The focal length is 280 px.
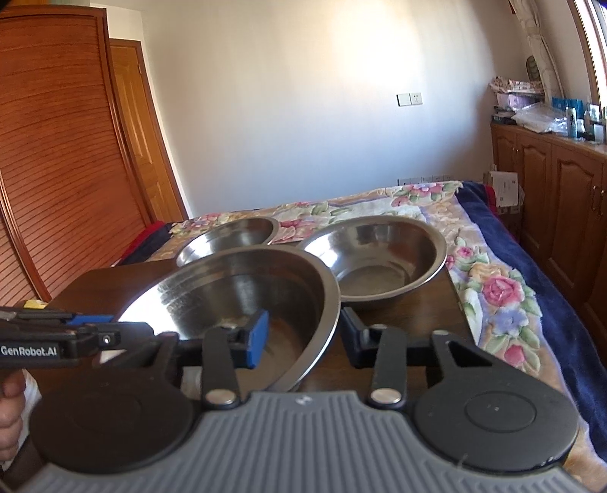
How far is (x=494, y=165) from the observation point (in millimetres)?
1572

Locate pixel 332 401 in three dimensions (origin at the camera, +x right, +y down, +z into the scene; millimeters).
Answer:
(6, 33, 54)

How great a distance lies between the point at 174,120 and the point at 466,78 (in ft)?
7.40

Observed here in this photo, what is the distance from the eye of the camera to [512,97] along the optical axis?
1161mm

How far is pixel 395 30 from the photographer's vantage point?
4.505 feet

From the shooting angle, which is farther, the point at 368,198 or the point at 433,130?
the point at 433,130

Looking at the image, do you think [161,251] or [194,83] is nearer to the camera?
[161,251]

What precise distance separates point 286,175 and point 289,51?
938 millimetres

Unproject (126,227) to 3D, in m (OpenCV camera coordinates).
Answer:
(-0.843, -0.098, 1.123)

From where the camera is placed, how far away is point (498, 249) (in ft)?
2.21

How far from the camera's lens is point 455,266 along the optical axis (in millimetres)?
656

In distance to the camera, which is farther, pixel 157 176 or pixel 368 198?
pixel 157 176

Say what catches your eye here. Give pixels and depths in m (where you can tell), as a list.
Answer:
- large bowl [235, 296]: 0.199 m
- slatted wooden door [57, 171]

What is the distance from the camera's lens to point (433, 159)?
1745mm

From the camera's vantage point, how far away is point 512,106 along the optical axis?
1186mm

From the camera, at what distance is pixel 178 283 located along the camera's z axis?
0.19 metres

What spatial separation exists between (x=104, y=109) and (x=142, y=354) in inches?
56.68

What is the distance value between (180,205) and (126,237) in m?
1.21
